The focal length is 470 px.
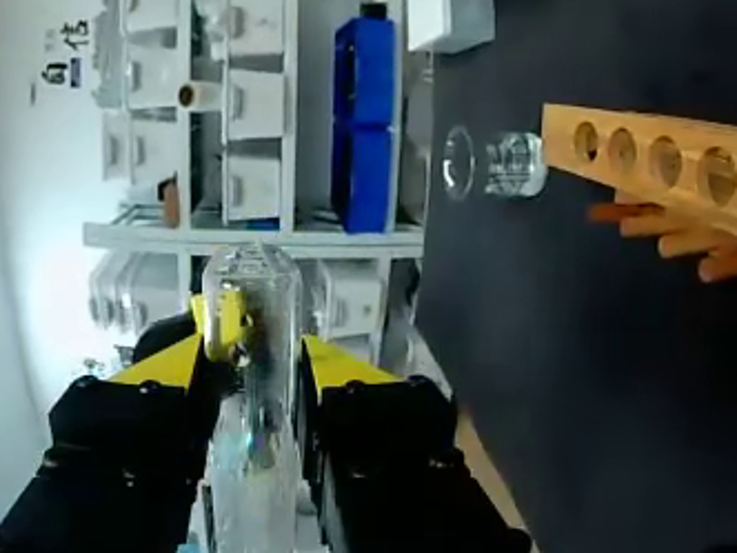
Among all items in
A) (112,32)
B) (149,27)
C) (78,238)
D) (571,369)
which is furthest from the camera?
(78,238)

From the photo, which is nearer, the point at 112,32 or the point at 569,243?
the point at 569,243

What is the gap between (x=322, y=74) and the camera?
2149 millimetres

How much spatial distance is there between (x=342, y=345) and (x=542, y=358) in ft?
5.623

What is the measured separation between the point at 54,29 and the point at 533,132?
2478mm

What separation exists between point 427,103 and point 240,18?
0.929m

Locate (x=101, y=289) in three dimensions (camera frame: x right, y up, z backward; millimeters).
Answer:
(-1142, -100, -1806)

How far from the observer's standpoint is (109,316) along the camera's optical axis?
188.6 cm

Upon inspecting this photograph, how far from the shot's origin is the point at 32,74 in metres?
1.826

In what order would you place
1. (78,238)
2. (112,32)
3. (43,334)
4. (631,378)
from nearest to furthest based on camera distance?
(631,378) < (112,32) < (78,238) < (43,334)

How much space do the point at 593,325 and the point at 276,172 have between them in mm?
1639

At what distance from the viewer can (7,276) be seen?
223.3cm

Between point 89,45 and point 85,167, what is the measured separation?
25.97 inches

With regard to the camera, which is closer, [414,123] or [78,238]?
[414,123]

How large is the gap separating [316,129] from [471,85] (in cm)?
182.7

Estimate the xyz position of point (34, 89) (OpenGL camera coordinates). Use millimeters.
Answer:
(-1746, 932, -1862)

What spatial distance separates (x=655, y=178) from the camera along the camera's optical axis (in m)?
0.172

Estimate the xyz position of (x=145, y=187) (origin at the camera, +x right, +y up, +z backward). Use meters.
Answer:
(-1.125, 0.429, -2.150)

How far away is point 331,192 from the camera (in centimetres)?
233.0

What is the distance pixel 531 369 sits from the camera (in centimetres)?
43.1

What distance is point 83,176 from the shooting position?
210.0 centimetres

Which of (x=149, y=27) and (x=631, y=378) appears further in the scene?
(x=149, y=27)

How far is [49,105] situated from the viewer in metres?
1.916
